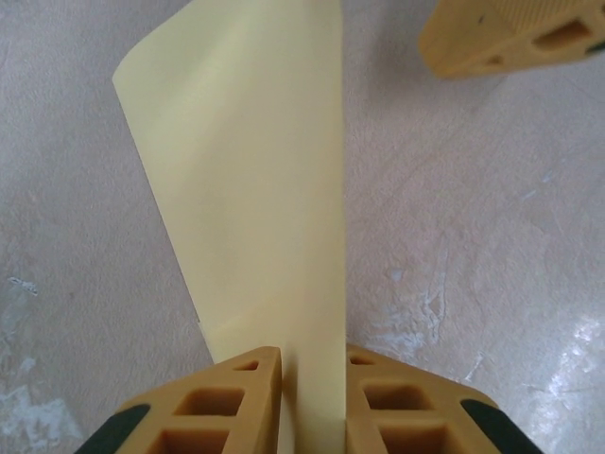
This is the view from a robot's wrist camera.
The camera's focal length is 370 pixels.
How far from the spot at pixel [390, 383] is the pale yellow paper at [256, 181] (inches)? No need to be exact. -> Approx. 3 in.
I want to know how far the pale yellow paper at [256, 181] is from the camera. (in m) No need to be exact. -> Approx. 0.12 m.
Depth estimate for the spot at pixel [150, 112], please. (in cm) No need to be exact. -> Approx. 14 cm.
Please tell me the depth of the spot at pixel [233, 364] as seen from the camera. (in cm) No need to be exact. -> Approx. 8 cm.
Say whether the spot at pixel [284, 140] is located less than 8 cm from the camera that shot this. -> Nope.
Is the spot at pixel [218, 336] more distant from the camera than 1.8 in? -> Yep.
